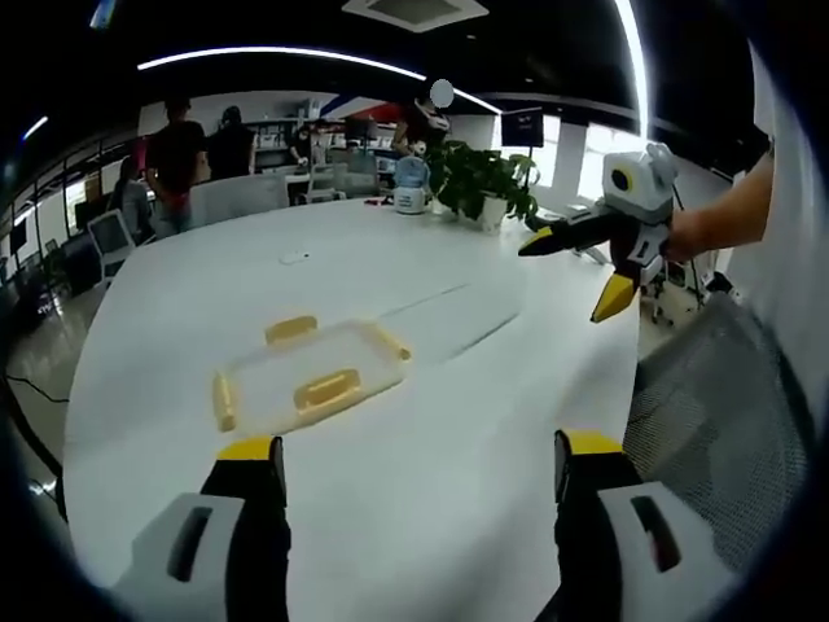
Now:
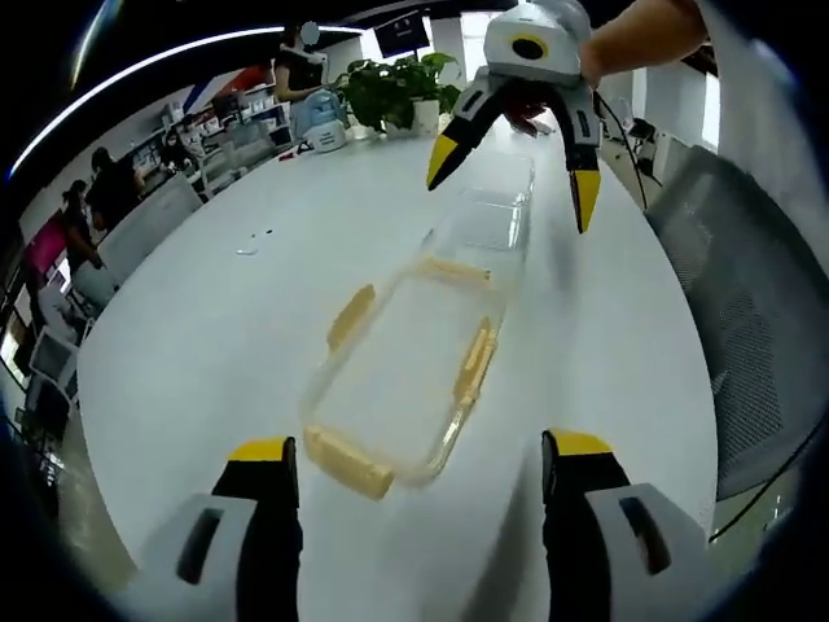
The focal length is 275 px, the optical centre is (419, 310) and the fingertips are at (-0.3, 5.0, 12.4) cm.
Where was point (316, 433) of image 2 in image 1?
[222, 382]
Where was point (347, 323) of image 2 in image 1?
[286, 333]
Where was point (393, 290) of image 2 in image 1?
[333, 333]
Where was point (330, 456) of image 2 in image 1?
[219, 398]
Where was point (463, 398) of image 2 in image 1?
[301, 409]
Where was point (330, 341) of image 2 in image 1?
[268, 337]
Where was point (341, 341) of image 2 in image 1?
[276, 340]
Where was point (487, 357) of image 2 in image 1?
[344, 400]
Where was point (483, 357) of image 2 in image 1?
[339, 396]
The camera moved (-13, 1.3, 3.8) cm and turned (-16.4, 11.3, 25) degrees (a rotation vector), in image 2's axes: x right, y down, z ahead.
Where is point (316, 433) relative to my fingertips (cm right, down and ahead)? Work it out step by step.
Match in image 1: (222, 382)
Lens distortion: too large to triangulate
Estimated depth ~ 15.5 cm
Right of the camera ~ -6.6 cm
Down from the camera ~ 7.9 cm
From the fingertips = (right, down, depth) - fingertips = (-6.6, 7.9, 15.5) - (-0.3, 5.0, 12.4) = (-6.3, 2.9, 3.1) cm
Between the fingers? no
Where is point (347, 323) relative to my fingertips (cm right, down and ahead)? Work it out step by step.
Match in image 1: (286, 333)
Lens distortion: too large to triangulate
Estimated depth ~ 19.7 cm
Right of the camera = (x - centre x) * depth / focal length = (347 - 419) * 19.7 / 275 = -5.2 cm
Down from the camera = (y - centre y) * depth / focal length = (323 - 310) * 19.7 / 275 = 0.9 cm
From the fingertips = (right, down, depth) - fingertips = (-5.2, 0.9, 19.7) - (-0.3, 5.0, 12.4) = (-4.9, -4.1, 7.3) cm
Between the fingers? no
